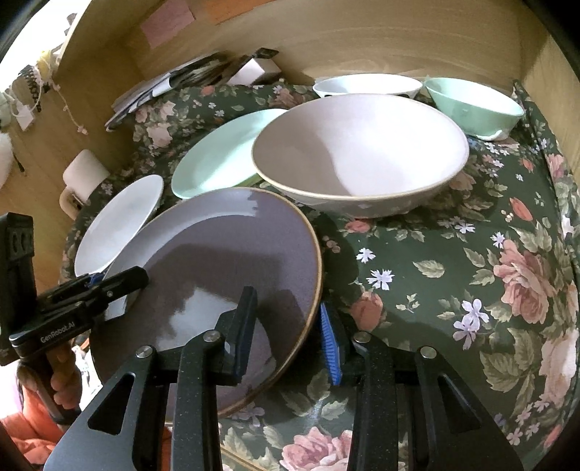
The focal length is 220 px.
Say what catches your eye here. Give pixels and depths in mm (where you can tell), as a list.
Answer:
- small green bowl [475,105]
- wide pinkish bowl [359,152]: 189 mm

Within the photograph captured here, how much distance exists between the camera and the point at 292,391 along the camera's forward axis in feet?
0.326

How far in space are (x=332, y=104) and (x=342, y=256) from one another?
0.151 m

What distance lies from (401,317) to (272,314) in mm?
70

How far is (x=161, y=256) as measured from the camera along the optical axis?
18.6cm

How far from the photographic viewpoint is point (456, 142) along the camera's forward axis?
0.108 m

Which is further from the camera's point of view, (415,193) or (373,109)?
(373,109)

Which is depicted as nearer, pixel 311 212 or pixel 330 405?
pixel 330 405

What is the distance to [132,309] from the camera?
155 mm

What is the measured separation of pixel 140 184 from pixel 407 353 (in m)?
0.400

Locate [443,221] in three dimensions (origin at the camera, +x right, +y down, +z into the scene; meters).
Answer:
(0.113, -0.013, 0.129)

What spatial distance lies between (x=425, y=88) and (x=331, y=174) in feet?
0.866

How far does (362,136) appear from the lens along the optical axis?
0.190 metres

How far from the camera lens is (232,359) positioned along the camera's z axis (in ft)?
0.224

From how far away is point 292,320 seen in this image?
4.25 inches

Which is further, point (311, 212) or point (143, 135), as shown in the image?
point (143, 135)

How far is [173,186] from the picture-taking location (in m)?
0.261

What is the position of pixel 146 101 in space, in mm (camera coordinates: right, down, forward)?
(-232, -233, 273)
